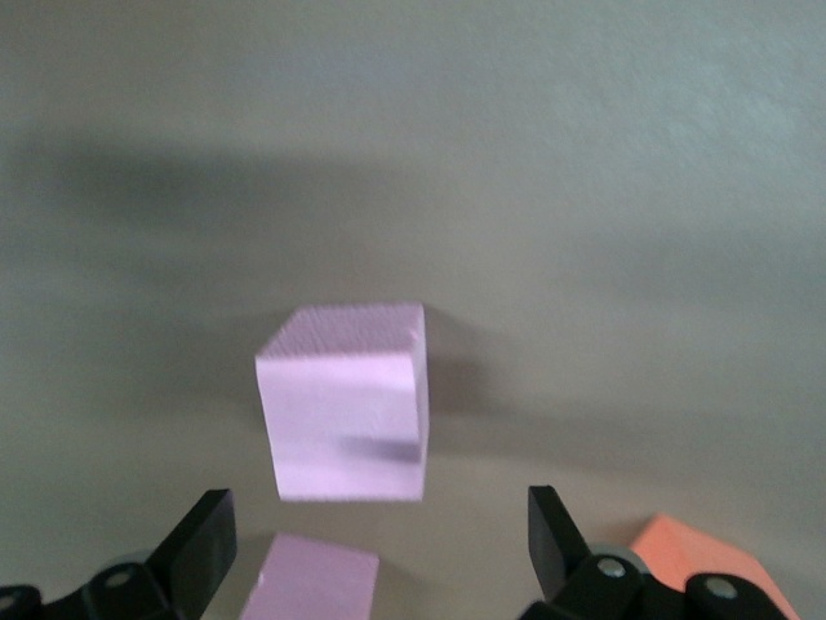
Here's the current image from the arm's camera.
Q: to reach the pale pink block at 291,574 the gripper should move how much each direction in its frame
A rough figure will do.
A: 6 centimetres to the left, 10 centimetres down, 10 centimetres forward.
